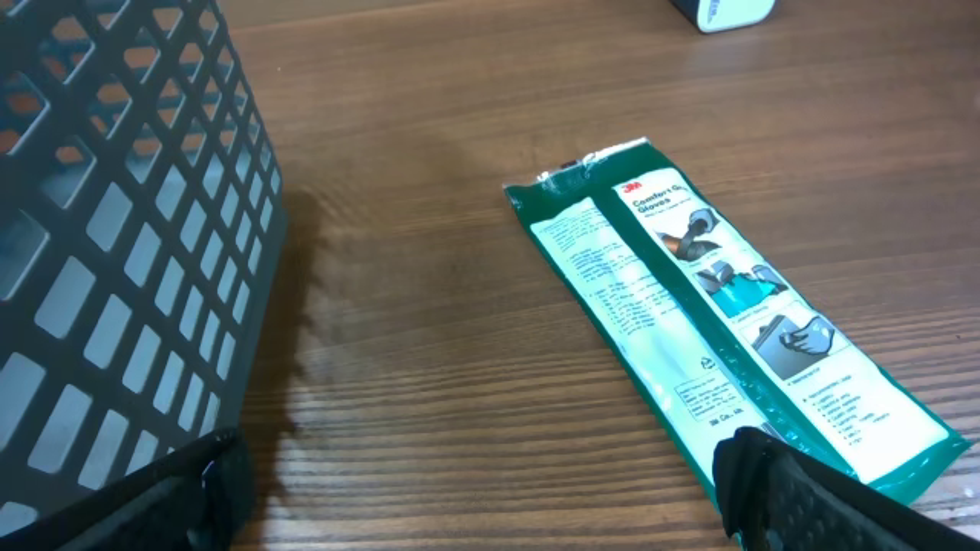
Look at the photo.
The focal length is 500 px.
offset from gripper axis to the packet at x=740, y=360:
Right 15 centimetres / down 10 centimetres
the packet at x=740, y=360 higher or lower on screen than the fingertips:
Higher
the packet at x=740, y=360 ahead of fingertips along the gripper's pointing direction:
17 centimetres
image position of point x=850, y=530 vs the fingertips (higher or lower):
Lower
